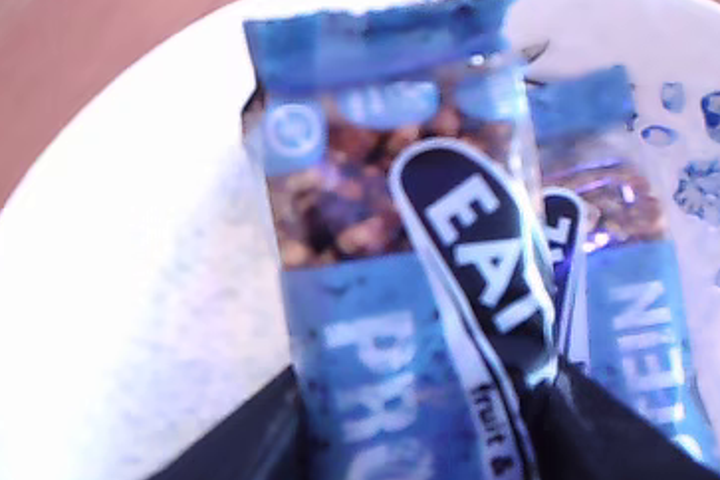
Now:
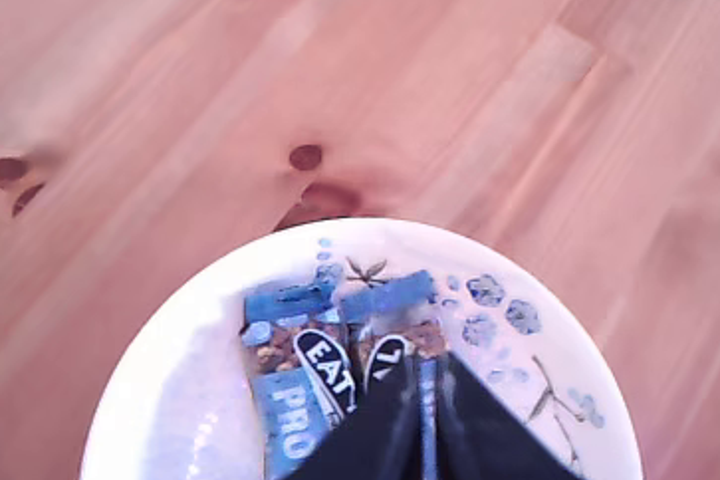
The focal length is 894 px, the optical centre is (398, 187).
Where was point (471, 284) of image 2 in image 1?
[711, 102]
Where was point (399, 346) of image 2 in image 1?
[568, 211]
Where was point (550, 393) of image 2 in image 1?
out of view
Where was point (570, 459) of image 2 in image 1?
out of view
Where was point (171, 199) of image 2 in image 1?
out of view
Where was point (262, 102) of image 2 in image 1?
out of view
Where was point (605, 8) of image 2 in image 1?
out of view
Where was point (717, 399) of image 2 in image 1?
out of view
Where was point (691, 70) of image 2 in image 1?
out of view
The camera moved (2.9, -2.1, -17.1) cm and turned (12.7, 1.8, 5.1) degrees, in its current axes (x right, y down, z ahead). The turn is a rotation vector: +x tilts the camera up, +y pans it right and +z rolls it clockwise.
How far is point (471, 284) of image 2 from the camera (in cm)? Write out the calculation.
In image 1: (711, 102)
Lens distortion: small
Corrected for the turn = (711, 102) rotated by (-12.7, -1.8, -5.1) degrees = (680, 275)
Shift in x = 680 - 471 = 209 px
Pixels from centre = 680 - 398 = 282 px
Depth = (focal length · move right - pixels from centre · move ahead) / shift = (894 · 2.9 - 282 · (-17.1)) / 209 = (2592.6 - (-4822.2)) / 209 = 7414.8 / 209 = 35.5 cm
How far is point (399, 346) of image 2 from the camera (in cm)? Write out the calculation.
In image 1: (568, 211)
Lens distortion: small
Corrected for the turn = (568, 211) rotated by (-12.7, -1.8, -5.1) degrees = (554, 398)
Shift in x = 554 - 399 = 155 px
Pixels from centre = 554 - 398 = 156 px
Depth = (focal length · move right - pixels from centre · move ahead) / shift = (894 · 2.9 - 156 · (-17.1)) / 155 = (2592.6 - (-2667.6)) / 155 = 5260.2 / 155 = 33.9 cm
